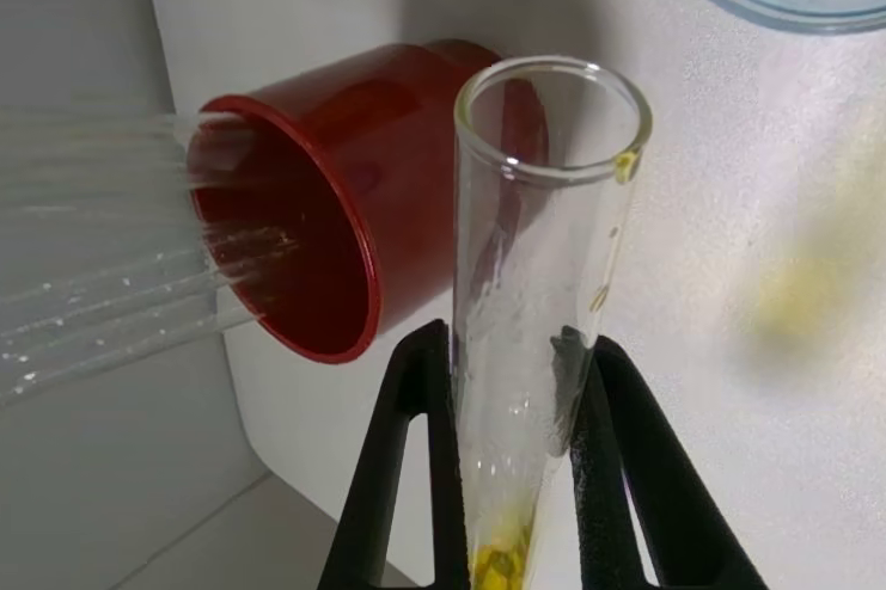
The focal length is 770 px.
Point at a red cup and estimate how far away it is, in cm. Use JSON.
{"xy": [343, 177], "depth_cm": 19.2}
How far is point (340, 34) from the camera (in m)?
0.294
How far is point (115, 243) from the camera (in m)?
0.415
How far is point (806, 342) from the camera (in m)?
0.229
